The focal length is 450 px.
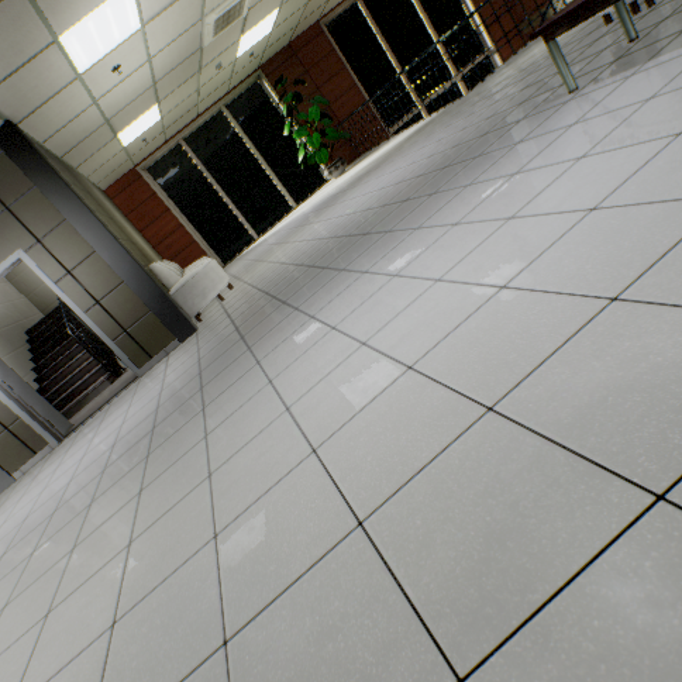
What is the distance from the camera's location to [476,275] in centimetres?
212

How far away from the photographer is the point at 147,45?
5995mm

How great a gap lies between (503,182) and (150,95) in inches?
280

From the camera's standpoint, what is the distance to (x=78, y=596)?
1970mm

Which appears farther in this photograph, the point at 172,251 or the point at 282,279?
the point at 172,251

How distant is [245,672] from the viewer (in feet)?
3.63

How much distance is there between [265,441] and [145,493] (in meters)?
0.95

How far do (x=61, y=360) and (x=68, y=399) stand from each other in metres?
1.06

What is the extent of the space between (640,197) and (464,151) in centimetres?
293

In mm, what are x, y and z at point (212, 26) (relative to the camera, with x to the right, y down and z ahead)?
(-2012, -4843, 6850)

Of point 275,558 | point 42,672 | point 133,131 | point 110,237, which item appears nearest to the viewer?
point 275,558

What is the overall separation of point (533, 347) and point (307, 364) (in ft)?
4.36

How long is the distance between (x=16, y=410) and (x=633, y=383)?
6.70 m

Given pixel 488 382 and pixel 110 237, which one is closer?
pixel 488 382

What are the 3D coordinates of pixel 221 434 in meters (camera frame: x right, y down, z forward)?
(-0.68, 0.53, 2.48)

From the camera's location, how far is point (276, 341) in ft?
10.7

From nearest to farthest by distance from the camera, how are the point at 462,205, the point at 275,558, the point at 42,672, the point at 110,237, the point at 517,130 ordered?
the point at 275,558 → the point at 42,672 → the point at 462,205 → the point at 517,130 → the point at 110,237

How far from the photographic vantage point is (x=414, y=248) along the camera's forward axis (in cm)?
300

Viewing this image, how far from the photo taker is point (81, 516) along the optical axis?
9.39 ft

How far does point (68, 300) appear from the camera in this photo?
218 inches

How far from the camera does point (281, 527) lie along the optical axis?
1.49 meters

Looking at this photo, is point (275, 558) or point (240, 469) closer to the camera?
point (275, 558)

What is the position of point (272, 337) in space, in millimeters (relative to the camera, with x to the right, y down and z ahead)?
(-540, -25, 3434)
